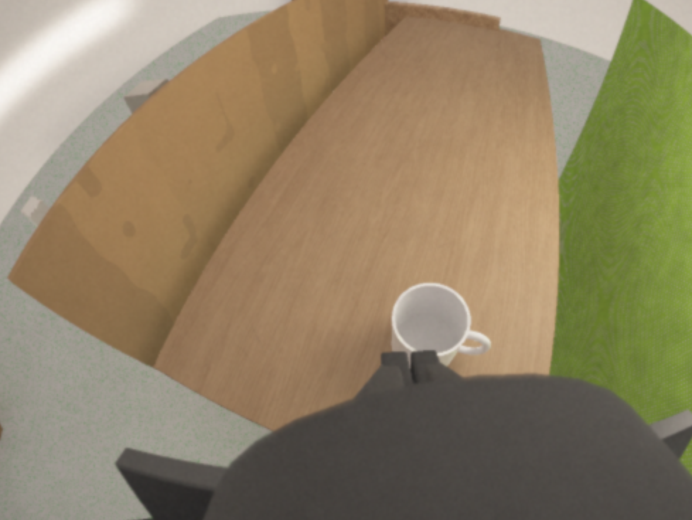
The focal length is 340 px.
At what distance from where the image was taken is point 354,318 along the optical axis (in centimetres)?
48.5

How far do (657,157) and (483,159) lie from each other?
1.860 feet

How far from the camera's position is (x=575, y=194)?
128.4cm

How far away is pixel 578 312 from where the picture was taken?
0.988 metres

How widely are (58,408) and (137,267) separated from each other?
1684 mm

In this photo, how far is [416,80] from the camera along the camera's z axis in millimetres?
838

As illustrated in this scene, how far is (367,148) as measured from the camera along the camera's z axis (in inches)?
26.97

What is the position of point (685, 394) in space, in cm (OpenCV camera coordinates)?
(61.4, 24.0, 34.8)

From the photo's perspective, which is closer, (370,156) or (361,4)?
(370,156)

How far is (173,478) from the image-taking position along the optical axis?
0.047m

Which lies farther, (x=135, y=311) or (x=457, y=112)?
(x=457, y=112)

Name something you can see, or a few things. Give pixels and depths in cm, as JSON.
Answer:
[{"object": "mug", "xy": [433, 323], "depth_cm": 46.1}]

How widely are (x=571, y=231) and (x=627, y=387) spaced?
0.892 metres

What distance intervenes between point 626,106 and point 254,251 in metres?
1.291

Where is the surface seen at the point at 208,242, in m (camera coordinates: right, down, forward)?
(-0.304, -0.039, 0.703)

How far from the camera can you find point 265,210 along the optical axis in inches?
24.40

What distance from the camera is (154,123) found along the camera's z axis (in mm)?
472

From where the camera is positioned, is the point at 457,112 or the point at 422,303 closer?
the point at 422,303
